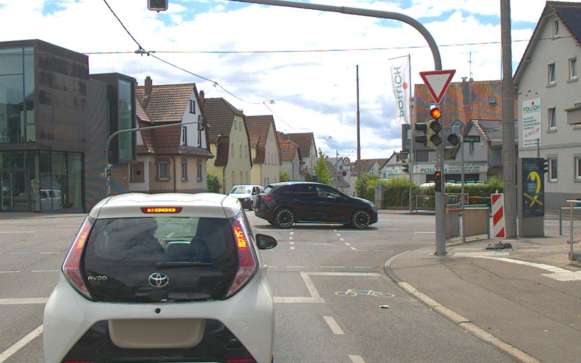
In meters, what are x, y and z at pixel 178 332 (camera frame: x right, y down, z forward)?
(-0.74, 0.95, 4.64)

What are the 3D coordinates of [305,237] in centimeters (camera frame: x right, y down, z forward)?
(49, 172, 2298)

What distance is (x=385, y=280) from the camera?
12.2 m

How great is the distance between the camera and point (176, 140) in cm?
6169

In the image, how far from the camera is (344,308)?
30.7 ft

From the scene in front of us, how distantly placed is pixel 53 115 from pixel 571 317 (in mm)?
38688

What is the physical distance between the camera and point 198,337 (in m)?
4.65

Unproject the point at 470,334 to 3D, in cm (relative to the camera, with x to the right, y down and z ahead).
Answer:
(196, 159, 778)

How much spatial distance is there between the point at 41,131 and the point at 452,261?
108 feet

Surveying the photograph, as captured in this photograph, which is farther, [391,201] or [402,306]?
[391,201]

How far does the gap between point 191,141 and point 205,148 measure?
3596mm

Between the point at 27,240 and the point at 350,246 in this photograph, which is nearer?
the point at 350,246

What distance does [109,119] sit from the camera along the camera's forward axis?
50986mm

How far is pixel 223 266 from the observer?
4883 mm

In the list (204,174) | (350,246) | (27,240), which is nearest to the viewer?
(350,246)

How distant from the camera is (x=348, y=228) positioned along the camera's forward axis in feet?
88.8

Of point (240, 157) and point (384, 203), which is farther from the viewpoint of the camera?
point (240, 157)

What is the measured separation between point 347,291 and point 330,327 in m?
3.05

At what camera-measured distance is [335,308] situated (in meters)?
9.24

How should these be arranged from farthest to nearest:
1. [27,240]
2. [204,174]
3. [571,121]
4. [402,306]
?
[204,174]
[27,240]
[571,121]
[402,306]

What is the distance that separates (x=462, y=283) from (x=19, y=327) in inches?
260

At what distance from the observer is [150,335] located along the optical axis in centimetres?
462

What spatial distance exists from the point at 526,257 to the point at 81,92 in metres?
37.1
